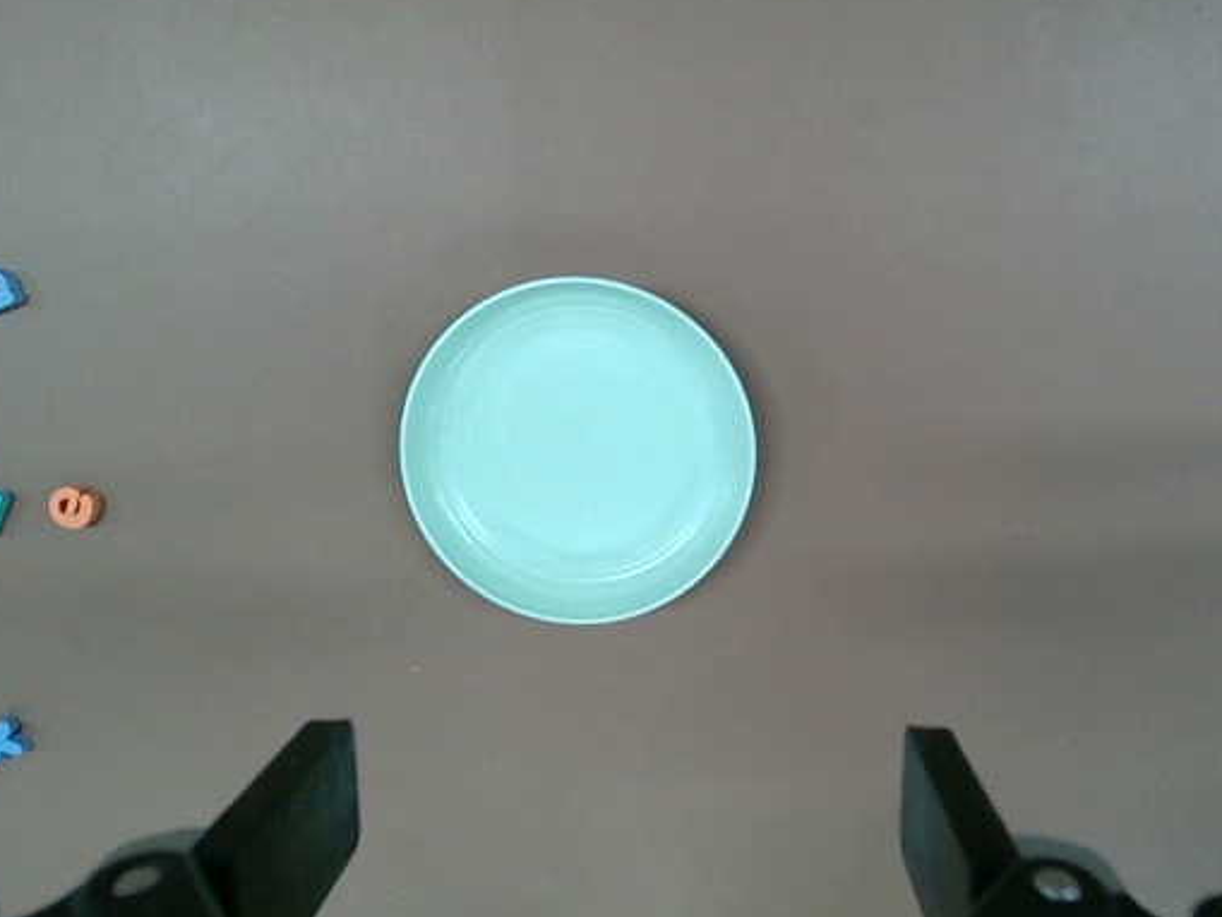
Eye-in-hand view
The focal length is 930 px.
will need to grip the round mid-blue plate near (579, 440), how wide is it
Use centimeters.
About 19.8 centimeters.
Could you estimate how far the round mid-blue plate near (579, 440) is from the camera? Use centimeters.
About 53.4 centimeters.
